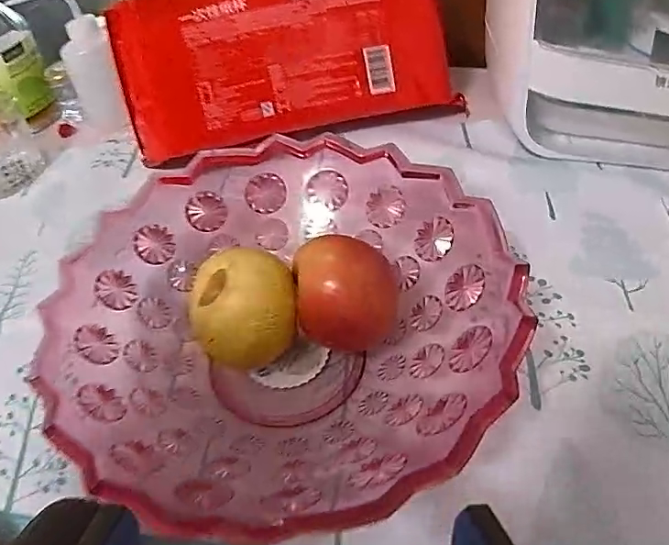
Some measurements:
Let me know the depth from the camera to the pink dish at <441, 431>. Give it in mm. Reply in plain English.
Somewhere near 249 millimetres.

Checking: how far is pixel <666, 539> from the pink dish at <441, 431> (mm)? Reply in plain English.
Roughly 153 millimetres in a straight line.

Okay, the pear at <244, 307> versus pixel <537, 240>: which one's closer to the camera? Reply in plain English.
Going with the pear at <244, 307>.

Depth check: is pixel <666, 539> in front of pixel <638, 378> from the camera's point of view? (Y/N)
Y

